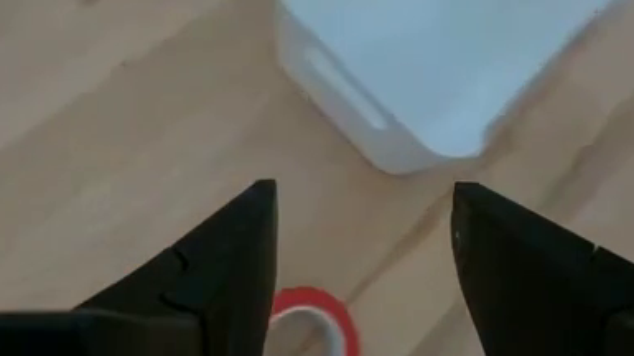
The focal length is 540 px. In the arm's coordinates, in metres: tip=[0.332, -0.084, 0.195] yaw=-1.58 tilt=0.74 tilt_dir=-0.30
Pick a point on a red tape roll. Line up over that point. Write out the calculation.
Red tape roll: at (312, 338)
Where the gripper would land: (238, 262)
Offset right in the picture ≈ 0.041 m
Offset up in the picture ≈ -0.040 m
Picture right, in the arm's axes = (cos(yaw), sin(yaw)) = (cos(-1.58), sin(-1.58)) = (-0.009, -1.000)
Picture up, in the arm's axes = (-sin(yaw), cos(yaw)) = (1.000, -0.009)
Move = offset right * picture right + offset up * picture up = 0.041 * (-0.009, -1.000) + (-0.040) * (1.000, -0.009) = (-0.040, -0.041) m
Target = tip + move = (0.332, -0.084) + (-0.040, -0.041) = (0.292, -0.125) m
Distance to move = sqrt((-0.040)^2 + (-0.041)^2) = 0.057 m
Lined up before moving (within 0.02 m)? 0.057 >= 0.02, so no
